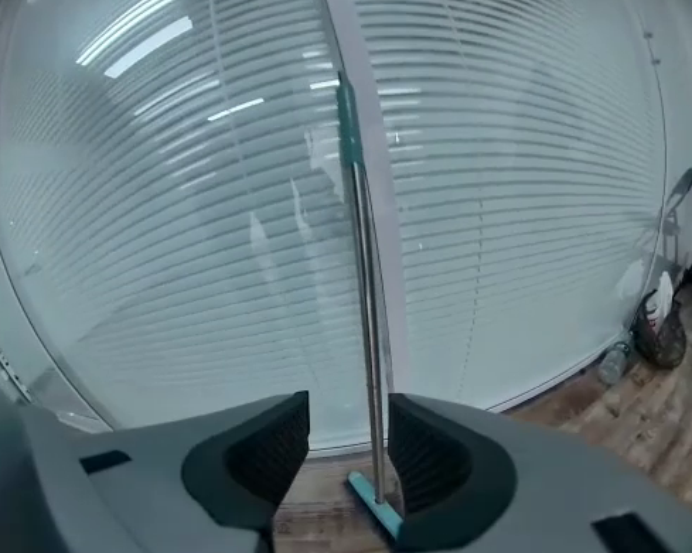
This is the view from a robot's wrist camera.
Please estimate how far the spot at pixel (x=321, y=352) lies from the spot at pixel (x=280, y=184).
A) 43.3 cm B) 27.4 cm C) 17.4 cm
B
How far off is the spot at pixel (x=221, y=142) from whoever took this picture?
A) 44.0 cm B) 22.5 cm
B
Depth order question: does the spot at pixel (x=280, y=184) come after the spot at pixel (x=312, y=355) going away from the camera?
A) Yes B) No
B
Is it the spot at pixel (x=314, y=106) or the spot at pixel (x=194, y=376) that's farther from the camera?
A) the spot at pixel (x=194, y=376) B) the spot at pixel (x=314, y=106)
A
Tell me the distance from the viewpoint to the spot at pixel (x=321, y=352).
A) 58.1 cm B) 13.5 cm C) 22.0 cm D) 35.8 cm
D
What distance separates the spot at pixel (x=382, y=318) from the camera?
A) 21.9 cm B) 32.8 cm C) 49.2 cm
B
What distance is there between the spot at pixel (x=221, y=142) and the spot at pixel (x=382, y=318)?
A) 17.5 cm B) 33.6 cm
B
